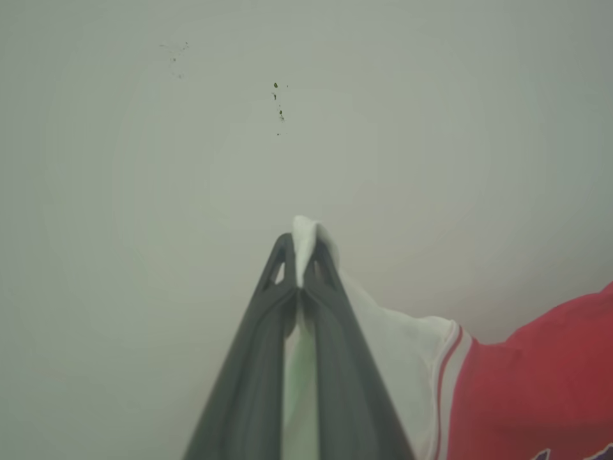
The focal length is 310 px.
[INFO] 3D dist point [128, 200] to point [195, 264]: 3 inches.
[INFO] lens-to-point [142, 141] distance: 11 inches.
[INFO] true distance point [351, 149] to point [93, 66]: 12 inches.
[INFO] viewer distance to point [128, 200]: 12 inches.
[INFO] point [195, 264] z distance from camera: 12 inches.
